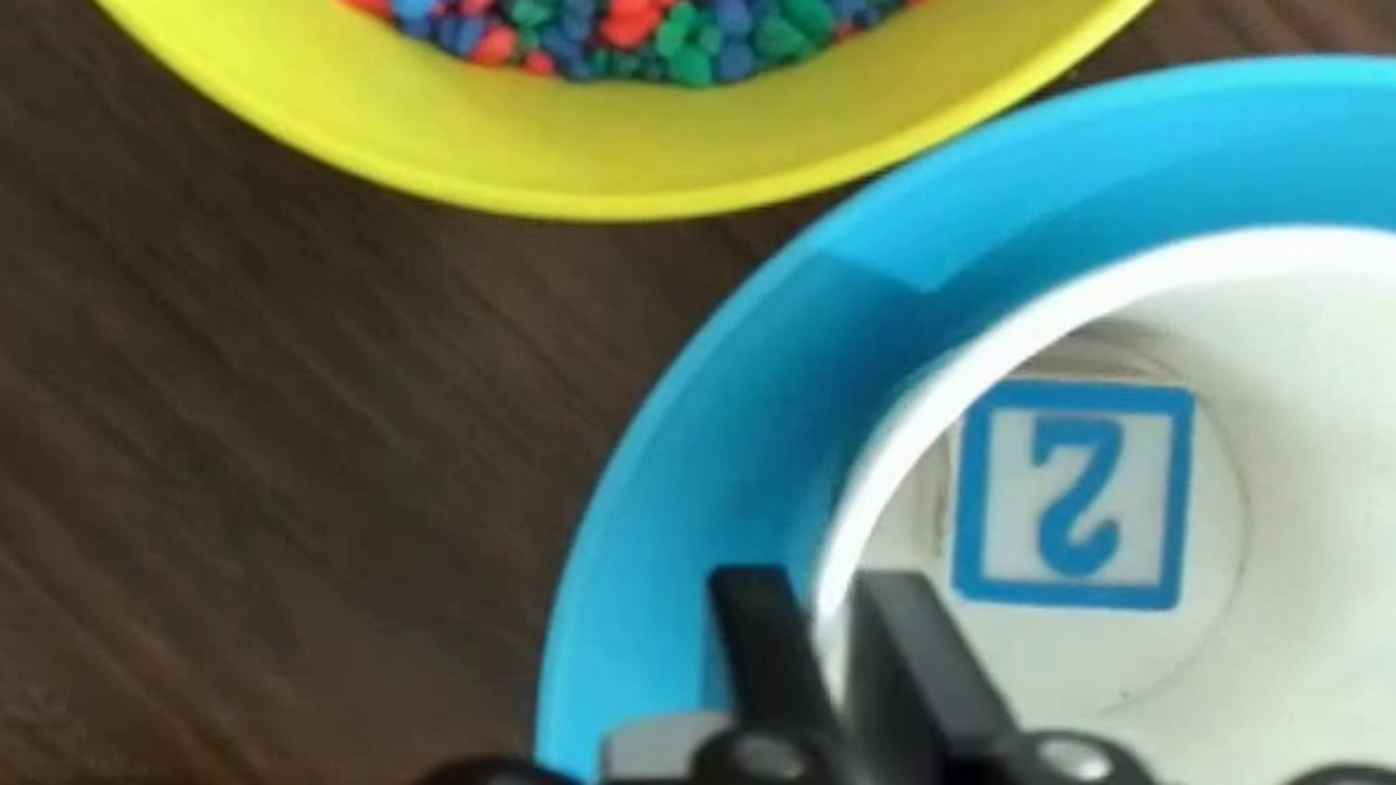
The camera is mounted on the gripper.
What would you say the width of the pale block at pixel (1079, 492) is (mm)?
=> I'd say 33mm.
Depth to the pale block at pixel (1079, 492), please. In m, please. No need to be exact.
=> Depth: 0.26m.
